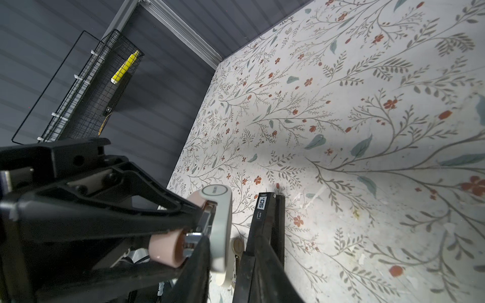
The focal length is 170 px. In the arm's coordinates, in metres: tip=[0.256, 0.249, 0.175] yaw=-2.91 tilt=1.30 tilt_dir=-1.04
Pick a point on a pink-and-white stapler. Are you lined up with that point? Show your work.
Pink-and-white stapler: pixel (221, 223)
Going straight down, the gripper lands at: (231, 244)
Gap right in the image ~ -0.005 m
Gap up in the image ~ 0.011 m
Image right, in the arm's axes = (cos(yaw), sin(yaw)) = (cos(-2.91), sin(-2.91)) = (-0.973, -0.230)
Image up, in the arm's axes = (-sin(yaw), cos(yaw)) = (0.230, -0.973)
Move = gap right * image right + gap up * image up = -0.005 * (-0.973, -0.230) + 0.011 * (0.230, -0.973) = (0.007, -0.010) m
Target = tip + move = (0.256, 0.249) + (0.007, -0.010) = (0.263, 0.239) m
Length of the move = sqrt(0.007**2 + (-0.010)**2) = 0.012 m
Lined up (within 0.02 m)? 0.012 < 0.02, so yes
